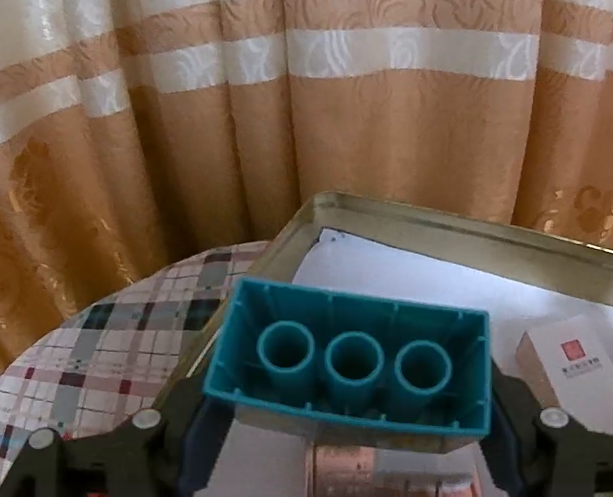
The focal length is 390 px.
The depth of the surface at (122,107) is 275 millimeters.
The distance from the camera to the surface at (413,287) is 231 millimeters.
The surface at (41,187) lies at roughly 325 millimeters from the camera.
The surface at (41,187) lies at a distance from the surface at (342,495) of about 378 millimeters.
The surface at (122,107) and the surface at (125,396) are 216 millimeters apart.
Comparing the surface at (342,495) and the surface at (31,120), the smaller distance from the camera belongs to the surface at (342,495).
The camera is separated from the surface at (125,396) by 202 millimeters.
The straight-line distance between the surface at (409,295) and the surface at (31,120) is 386 millimeters.
